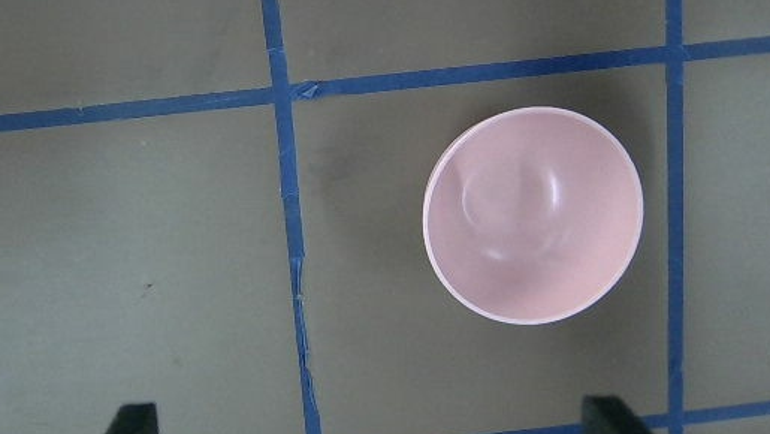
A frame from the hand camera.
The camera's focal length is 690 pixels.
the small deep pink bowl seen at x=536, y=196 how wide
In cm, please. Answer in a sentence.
The breadth of the small deep pink bowl seen at x=536, y=196 is about 12.4 cm.
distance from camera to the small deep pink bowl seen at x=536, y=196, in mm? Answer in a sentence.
The estimated depth of the small deep pink bowl seen at x=536, y=196 from the camera is 424 mm.
